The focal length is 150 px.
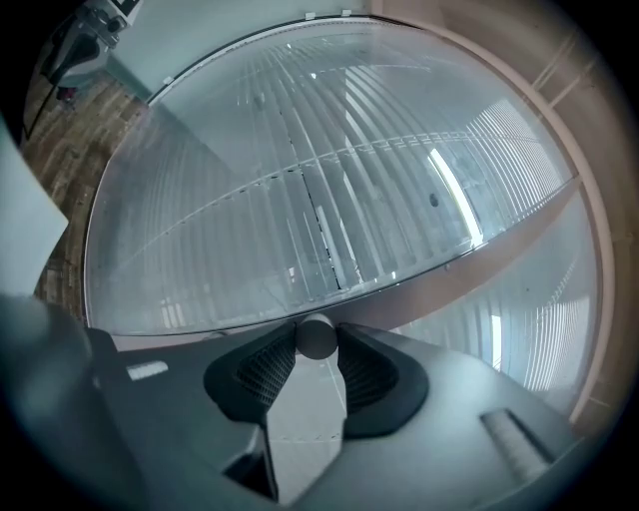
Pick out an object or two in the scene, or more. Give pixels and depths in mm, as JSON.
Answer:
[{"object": "small round knob", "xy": [317, 335], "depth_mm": 99}]

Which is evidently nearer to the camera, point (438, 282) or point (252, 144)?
point (438, 282)

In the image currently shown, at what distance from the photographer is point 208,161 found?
18.6 centimetres

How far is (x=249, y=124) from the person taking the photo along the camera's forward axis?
18.7 cm

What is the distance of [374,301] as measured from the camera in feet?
0.353

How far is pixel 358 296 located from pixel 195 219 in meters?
0.228

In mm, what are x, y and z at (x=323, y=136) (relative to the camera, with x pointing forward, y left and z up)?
(167, -7, 152)

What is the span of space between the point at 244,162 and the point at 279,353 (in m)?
0.221

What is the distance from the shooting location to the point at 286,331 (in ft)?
0.284

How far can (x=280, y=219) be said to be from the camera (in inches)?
6.27

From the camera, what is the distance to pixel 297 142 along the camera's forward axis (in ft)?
0.560

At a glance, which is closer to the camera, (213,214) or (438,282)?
(438,282)

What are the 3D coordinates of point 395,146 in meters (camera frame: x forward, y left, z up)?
(0.154, -0.097, 0.134)

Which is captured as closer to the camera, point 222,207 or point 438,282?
point 438,282

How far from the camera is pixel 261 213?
0.162 meters

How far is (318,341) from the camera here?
9.9cm

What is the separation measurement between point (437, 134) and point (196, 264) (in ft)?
1.248
